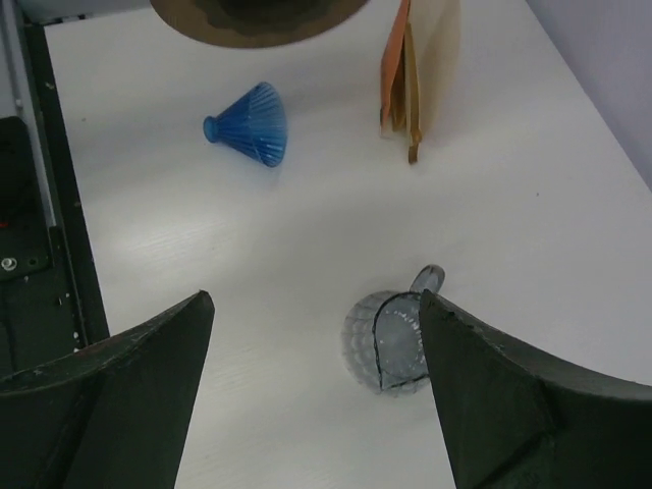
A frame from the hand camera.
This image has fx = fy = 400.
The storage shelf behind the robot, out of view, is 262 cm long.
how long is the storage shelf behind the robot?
The storage shelf is 262 cm long.
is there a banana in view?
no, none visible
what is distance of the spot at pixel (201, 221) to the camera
about 46.0 centimeters
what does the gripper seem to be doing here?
It looks like it's lining up to pick up the clear ribbed item on the white surface.
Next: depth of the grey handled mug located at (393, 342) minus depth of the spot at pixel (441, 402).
about 22.6 centimeters
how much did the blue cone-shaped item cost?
can't tell from the photo
